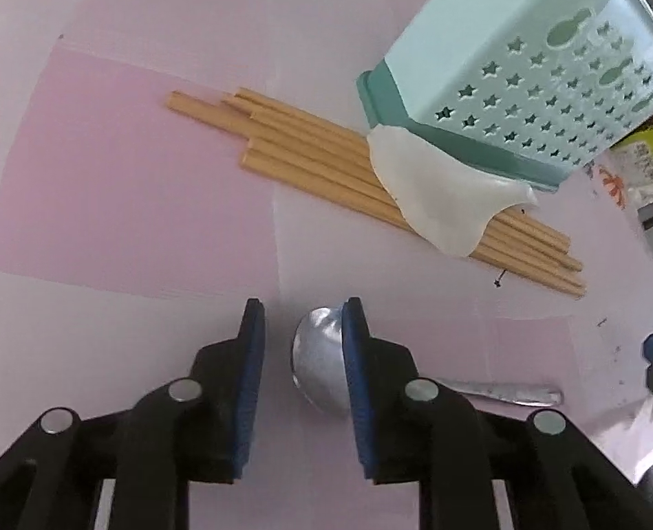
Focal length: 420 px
Tell me which of point (8, 12) and point (602, 144) sits nearer to the lens.
Point (8, 12).

Can you tell how far point (281, 487) is from the camera?
113 mm.

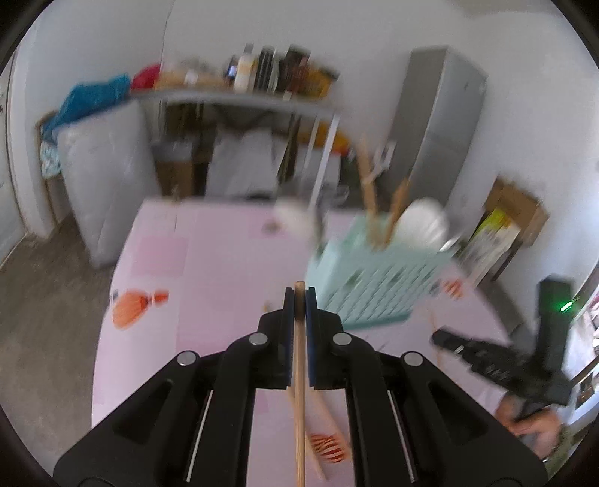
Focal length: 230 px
Tell me which of point (380, 88) and point (194, 307) sits nearer to the lens.
Point (194, 307).

Can you tell how far point (339, 242) is from the camera?
198 mm.

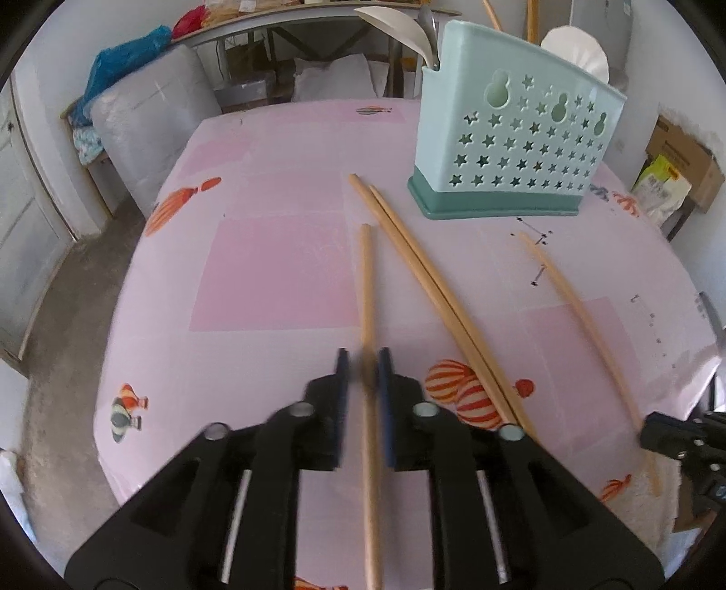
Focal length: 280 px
Tell me which of point (360, 525) and point (323, 176) sits nearer to the lens.
Point (360, 525).

Can you tell how far point (508, 190) is from the camera?
187 mm.

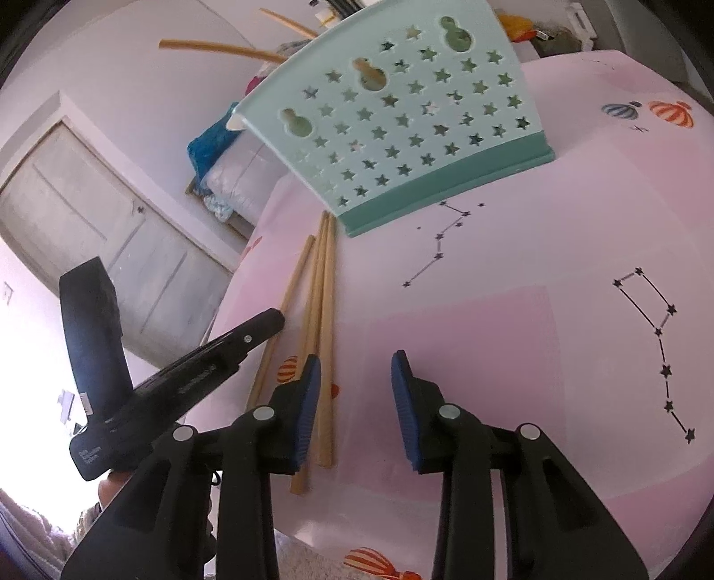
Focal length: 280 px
Tell me which of point (260, 250) and point (307, 278) sits nearer to the lens.
Point (307, 278).

Can you tell how far point (375, 356) is from the camera?
143 mm.

